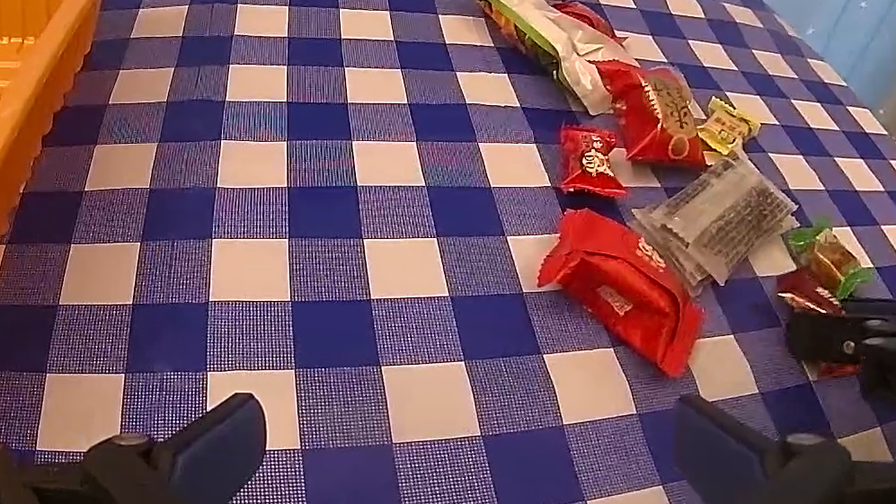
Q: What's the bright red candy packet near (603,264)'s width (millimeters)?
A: 33
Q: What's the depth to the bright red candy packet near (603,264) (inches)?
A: 9.0
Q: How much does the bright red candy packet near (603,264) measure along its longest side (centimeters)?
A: 6.4
